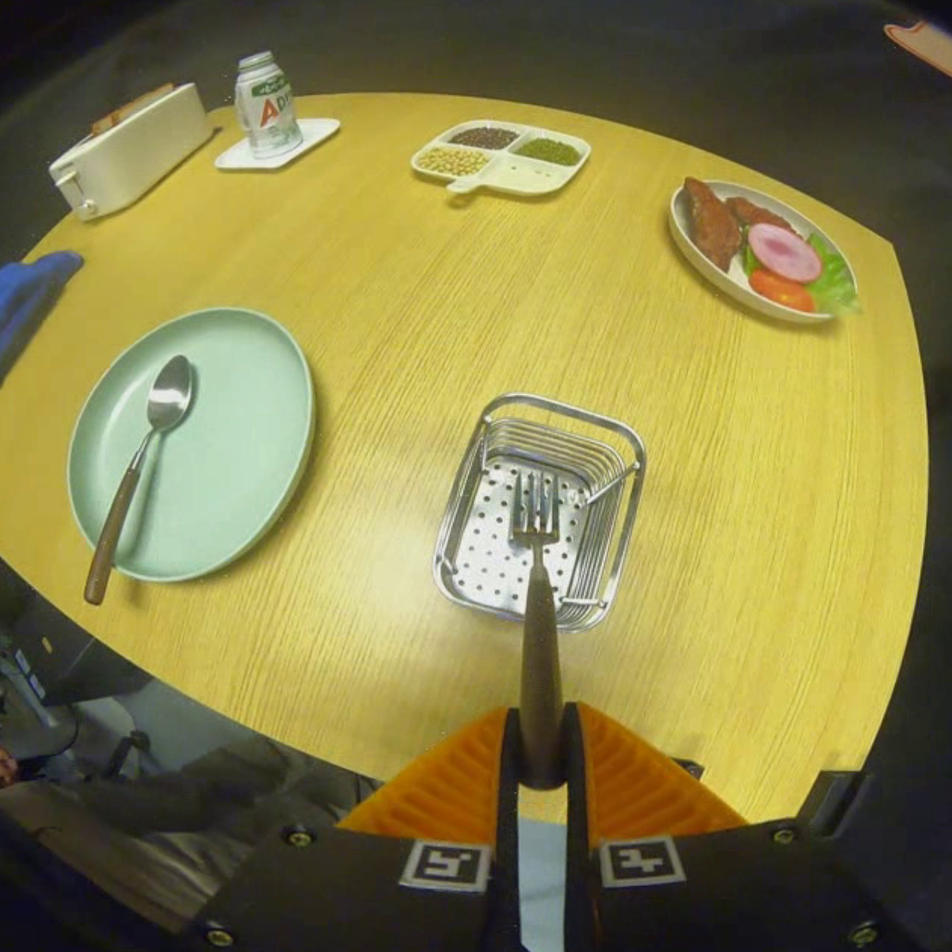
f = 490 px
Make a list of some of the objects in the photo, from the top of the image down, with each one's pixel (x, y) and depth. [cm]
1. white divided tray: [504, 171], 35.0 cm
2. plate of food: [752, 245], 34.1 cm
3. spoon with brown handle: [171, 394], 27.4 cm
4. metal wire basket: [596, 463], 26.8 cm
5. light green plate: [211, 486], 27.6 cm

